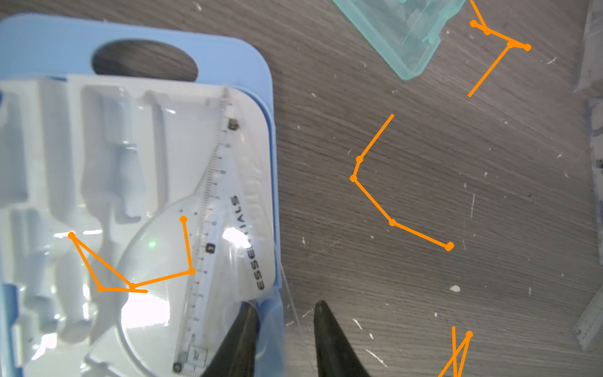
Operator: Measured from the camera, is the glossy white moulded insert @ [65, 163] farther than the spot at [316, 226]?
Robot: no
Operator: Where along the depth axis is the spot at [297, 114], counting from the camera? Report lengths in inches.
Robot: about 4.4in
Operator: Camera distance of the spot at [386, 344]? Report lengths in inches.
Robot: about 5.2in
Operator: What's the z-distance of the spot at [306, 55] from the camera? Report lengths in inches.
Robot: about 4.4in
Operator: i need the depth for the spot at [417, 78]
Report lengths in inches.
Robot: about 5.2in
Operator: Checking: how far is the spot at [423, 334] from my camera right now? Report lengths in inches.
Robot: about 5.4in
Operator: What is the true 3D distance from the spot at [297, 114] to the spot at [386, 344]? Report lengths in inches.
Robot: about 5.5in
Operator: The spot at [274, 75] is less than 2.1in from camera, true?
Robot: no
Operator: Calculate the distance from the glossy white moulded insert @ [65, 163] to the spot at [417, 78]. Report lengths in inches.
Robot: about 7.0in
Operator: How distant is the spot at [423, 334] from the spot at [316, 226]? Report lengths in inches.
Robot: about 4.1in
